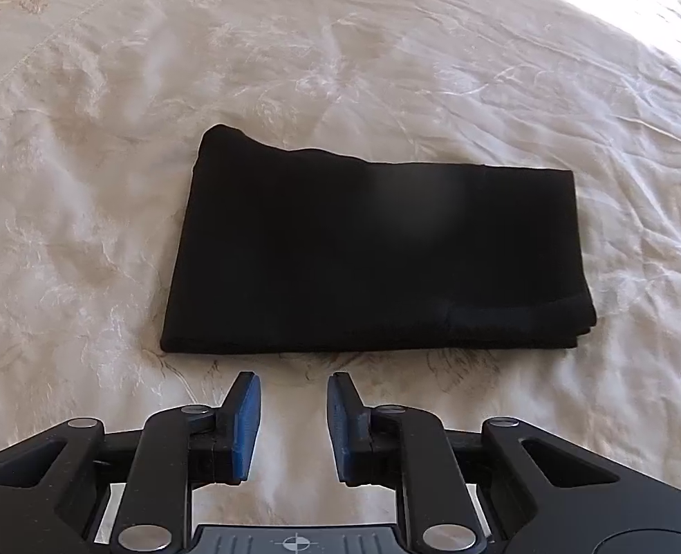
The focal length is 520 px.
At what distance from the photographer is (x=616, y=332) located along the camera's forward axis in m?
0.37

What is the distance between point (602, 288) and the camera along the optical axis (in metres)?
0.40

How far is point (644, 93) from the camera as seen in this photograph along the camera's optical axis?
1.775ft

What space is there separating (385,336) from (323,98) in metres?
0.27

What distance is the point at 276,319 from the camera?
354 mm

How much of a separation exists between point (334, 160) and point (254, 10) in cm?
30.2

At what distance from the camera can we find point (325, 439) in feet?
1.03

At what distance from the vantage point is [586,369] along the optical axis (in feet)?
1.18

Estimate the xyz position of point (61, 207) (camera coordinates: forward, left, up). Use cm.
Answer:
(41.7, 25.3, 6.3)

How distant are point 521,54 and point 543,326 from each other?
0.38m

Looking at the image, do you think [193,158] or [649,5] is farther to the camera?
[649,5]

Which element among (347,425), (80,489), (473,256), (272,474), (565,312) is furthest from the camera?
(473,256)

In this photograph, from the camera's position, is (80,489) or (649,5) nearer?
(80,489)

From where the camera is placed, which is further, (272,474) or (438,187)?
(438,187)

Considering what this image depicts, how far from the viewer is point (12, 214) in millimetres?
405

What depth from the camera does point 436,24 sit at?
0.58 m

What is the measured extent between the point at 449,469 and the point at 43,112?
55.0 cm

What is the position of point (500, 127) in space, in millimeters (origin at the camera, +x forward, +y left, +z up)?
(484, -162, 148)

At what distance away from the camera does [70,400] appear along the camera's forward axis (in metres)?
0.31

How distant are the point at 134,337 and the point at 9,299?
4.73 inches

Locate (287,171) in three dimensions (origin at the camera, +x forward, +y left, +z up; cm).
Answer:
(42.7, 4.4, 8.9)

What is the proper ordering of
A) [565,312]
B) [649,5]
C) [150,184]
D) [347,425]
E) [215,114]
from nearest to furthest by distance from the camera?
[347,425] < [565,312] < [150,184] < [215,114] < [649,5]

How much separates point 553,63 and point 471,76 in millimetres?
129
